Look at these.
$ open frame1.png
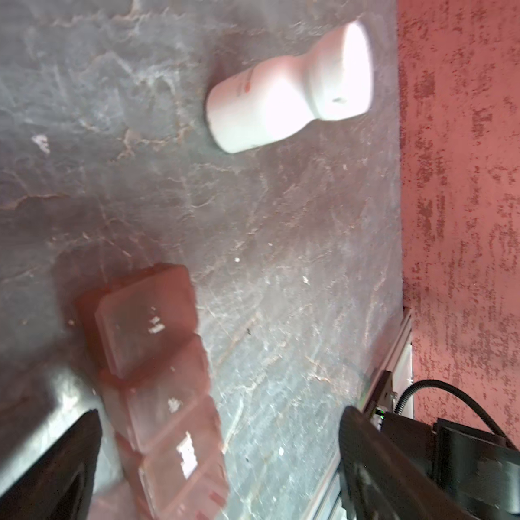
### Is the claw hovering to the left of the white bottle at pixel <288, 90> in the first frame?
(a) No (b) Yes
b

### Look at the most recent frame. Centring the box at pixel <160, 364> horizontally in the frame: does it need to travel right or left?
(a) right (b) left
a

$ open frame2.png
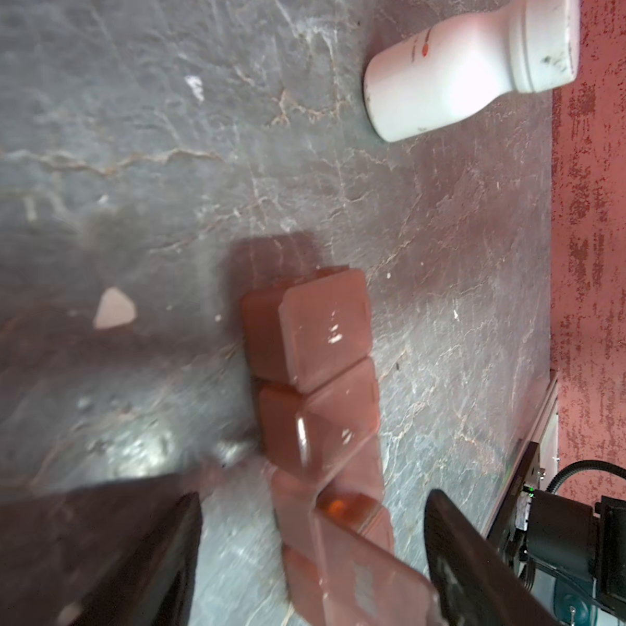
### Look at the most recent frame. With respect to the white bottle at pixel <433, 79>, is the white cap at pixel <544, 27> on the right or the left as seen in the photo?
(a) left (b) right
b

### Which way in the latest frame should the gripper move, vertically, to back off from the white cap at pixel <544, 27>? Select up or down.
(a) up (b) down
b

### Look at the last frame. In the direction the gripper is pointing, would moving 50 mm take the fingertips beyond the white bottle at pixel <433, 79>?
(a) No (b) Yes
a

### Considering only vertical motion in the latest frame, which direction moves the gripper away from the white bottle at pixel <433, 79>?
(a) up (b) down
b

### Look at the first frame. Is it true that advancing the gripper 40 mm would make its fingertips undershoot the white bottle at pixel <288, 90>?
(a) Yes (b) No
a

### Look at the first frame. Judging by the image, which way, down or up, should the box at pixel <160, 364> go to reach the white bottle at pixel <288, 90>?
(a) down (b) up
b

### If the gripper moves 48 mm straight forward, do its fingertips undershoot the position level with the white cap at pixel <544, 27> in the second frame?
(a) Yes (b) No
a

